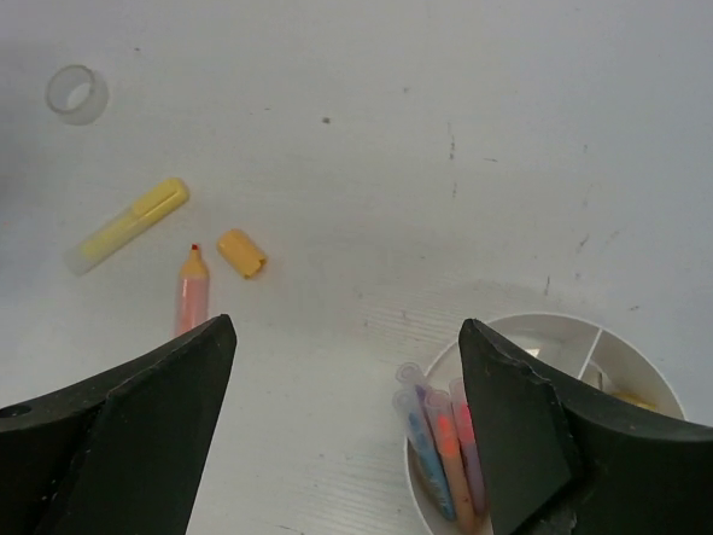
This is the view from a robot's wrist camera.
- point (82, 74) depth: 18.2 inches
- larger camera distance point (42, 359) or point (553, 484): Point (42, 359)
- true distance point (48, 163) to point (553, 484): 19.9 inches
